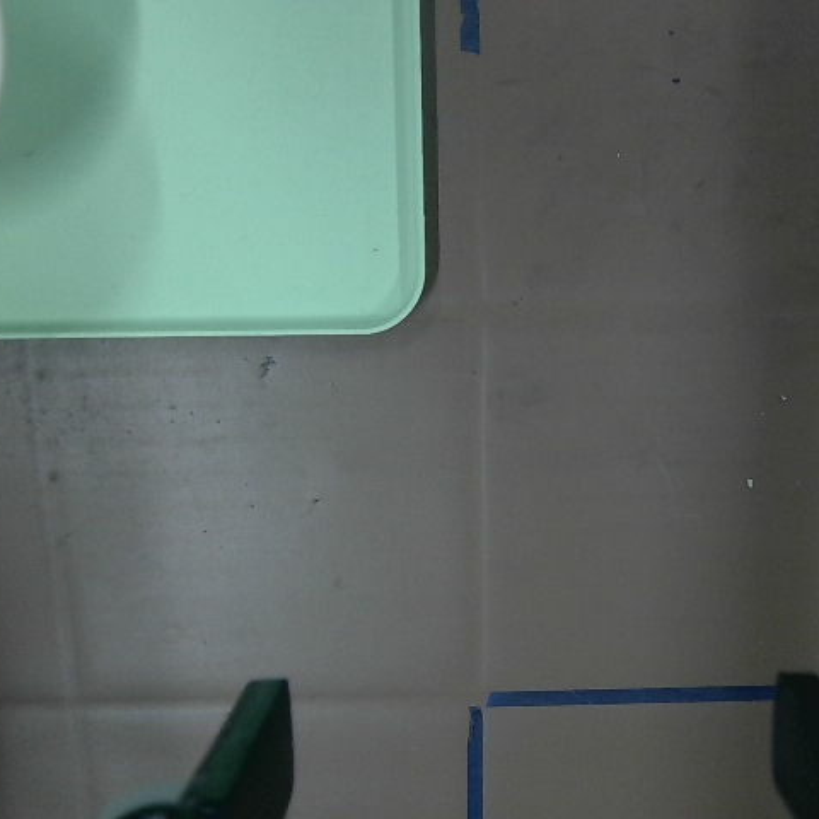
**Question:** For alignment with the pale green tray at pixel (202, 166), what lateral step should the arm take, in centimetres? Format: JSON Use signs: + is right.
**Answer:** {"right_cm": -15.4}

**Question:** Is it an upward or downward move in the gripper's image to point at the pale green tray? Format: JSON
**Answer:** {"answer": "up"}

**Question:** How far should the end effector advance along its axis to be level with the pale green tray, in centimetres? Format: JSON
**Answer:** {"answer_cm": 27.0}

